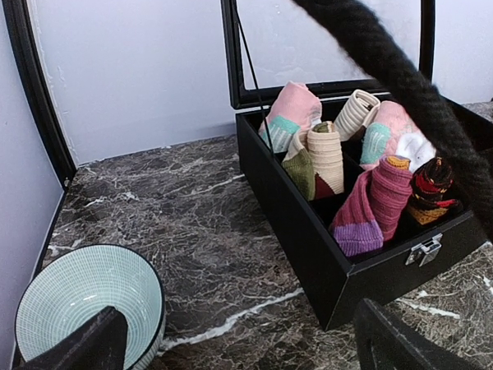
Need depth of the sock @ 297,107 from the camera.
A) 5.9 centimetres
B) 2.7 centimetres
C) 12.8 centimetres
D) 27.8 centimetres

D) 27.8 centimetres

Do I correct left or right to get aligned with the black compartmented case @ 335,281?
A) right
B) left

A) right

How much up-down offset separates the sock @ 297,107 from the TCP's approach line in the tool frame?
A) up 3.6 centimetres
B) down 3.6 centimetres

A) up 3.6 centimetres

how to center the jaws on the knit @ 432,180? left or right, up or down, how much
A) right 14.0 centimetres / up 1.4 centimetres
B) left 14.0 centimetres / up 1.4 centimetres

A) right 14.0 centimetres / up 1.4 centimetres

How far do the fingertips need to slide left or right to match up with the sock @ 297,107?
A) right 6.0 centimetres
B) left 6.0 centimetres

A) right 6.0 centimetres

how far till the fingertips are even with the black compartmented case @ 335,281
A) 2.9 centimetres
B) 5.2 centimetres
C) 0.9 centimetres
D) 1.6 centimetres

B) 5.2 centimetres

